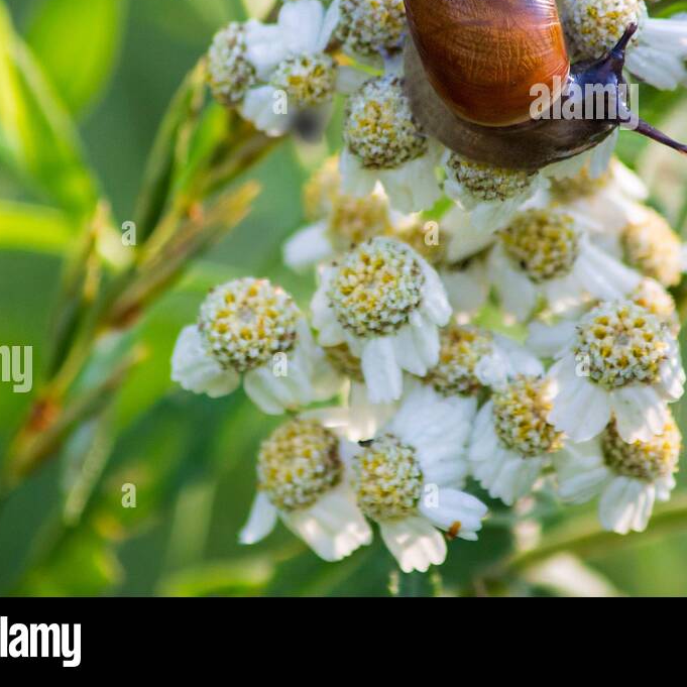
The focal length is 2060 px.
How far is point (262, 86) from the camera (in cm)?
11.7
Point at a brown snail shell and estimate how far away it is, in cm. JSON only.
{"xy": [488, 39], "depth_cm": 10.7}
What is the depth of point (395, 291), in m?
0.115
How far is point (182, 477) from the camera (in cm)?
13.7
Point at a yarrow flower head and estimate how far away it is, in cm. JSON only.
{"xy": [418, 480], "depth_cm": 11.5}
